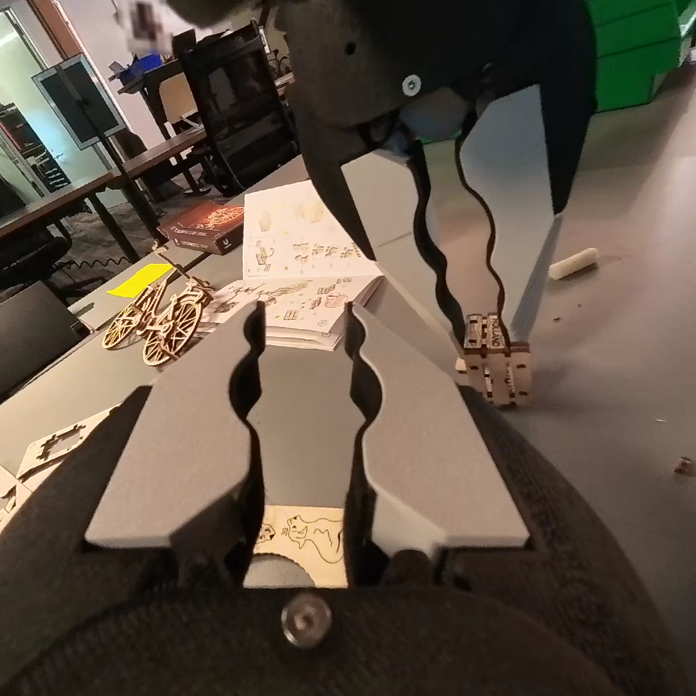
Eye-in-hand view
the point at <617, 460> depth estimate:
16.6 cm
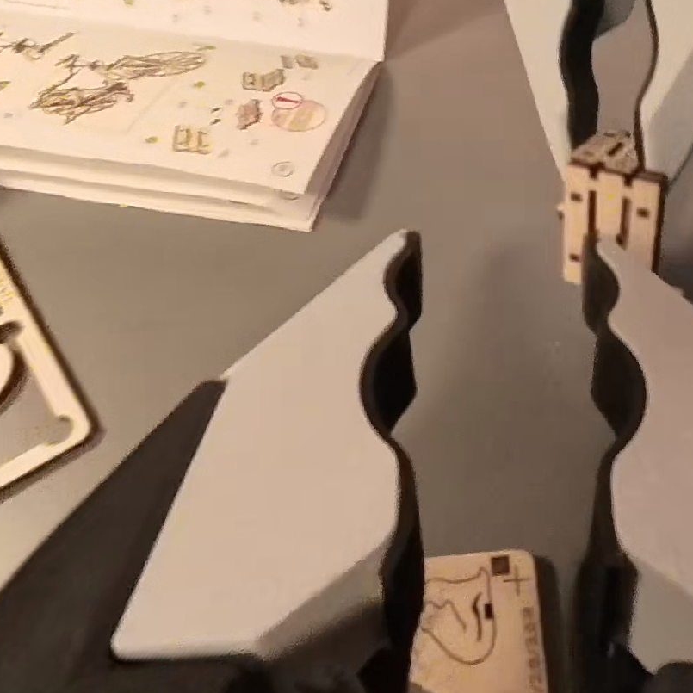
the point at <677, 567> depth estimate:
6.5 cm
